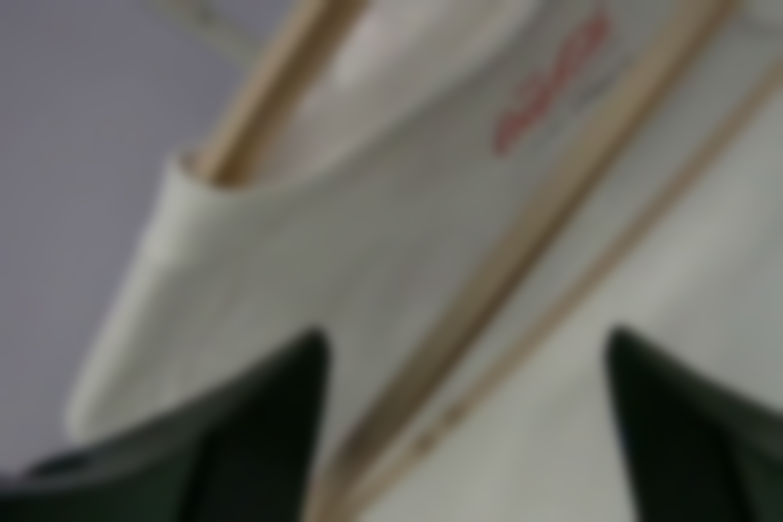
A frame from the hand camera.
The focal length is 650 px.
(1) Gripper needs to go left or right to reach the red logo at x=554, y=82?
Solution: right
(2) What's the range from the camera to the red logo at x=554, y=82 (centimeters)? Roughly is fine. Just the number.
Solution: 25
